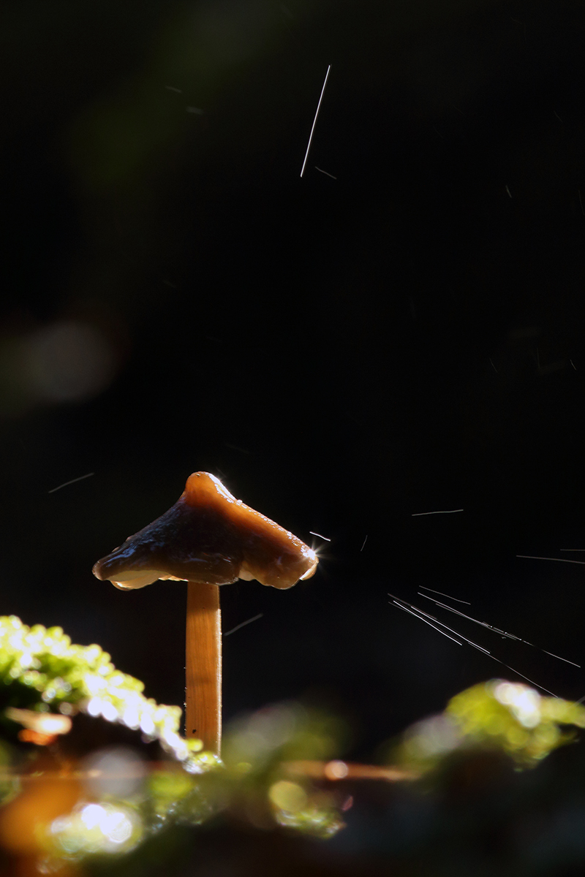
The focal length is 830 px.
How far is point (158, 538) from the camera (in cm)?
13.4
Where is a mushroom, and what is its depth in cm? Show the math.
Location: (206, 564)
Endpoints: (206, 748), (214, 477)
Apparent size = sqrt((214 - 206)**2 + (748 - 477)**2) = 271 px
Physical size ~ 4.4 cm
Distance from the camera = focal length * physical size / apparent size = 830 * 4.4 / 271 = 13.5 cm
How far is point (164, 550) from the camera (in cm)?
13.1
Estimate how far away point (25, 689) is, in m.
0.105
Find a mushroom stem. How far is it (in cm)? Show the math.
Location: (205, 663)
Endpoints: (202, 585), (206, 748)
Apparent size = sqrt((206 - 202)**2 + (748 - 585)**2) = 163 px
Physical size ~ 2.7 cm
Distance from the camera = focal length * physical size / apparent size = 830 * 2.7 / 163 = 13.7 cm
